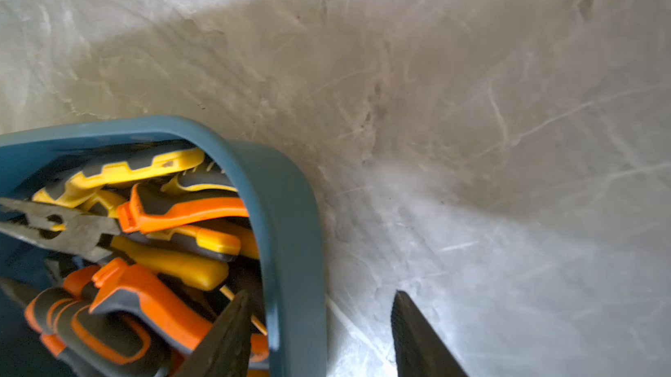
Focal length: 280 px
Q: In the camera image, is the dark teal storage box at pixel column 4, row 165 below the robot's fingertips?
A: No.
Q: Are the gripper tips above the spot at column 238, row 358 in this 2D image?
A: Yes.
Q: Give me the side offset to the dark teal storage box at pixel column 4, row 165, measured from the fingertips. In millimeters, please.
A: 171 mm left, approximately.
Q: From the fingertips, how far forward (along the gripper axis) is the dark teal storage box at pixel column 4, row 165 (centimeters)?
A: I'd say 6.7 cm.
